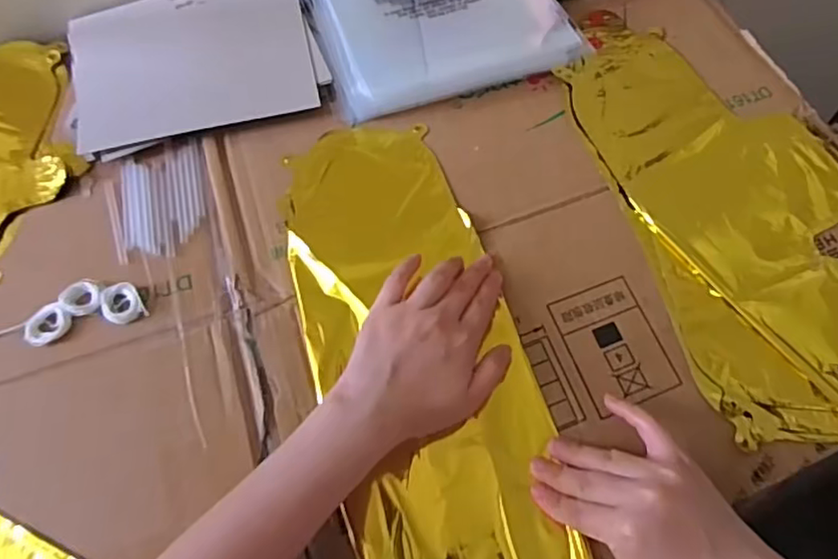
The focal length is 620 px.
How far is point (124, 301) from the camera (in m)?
0.44
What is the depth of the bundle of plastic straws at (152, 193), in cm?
49.4
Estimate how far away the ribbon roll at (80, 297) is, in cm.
44.2
